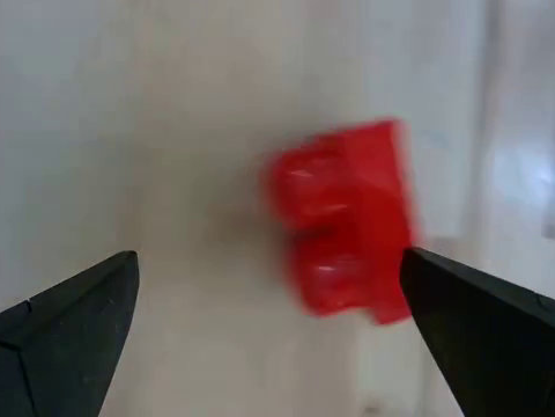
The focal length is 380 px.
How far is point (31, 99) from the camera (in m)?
0.120
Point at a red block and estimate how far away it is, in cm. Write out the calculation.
Pixel: (343, 219)
Endpoints: (329, 132), (354, 308)
Size in the image = √((354 − 329)² + (308 − 132)²) = 178 px
Physical size ≈ 5.8 cm
Depth = focal length × physical size / size in the image = 380 × 5.8 / 178 = 12.4 cm
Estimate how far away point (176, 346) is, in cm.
13.8
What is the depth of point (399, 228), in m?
0.120
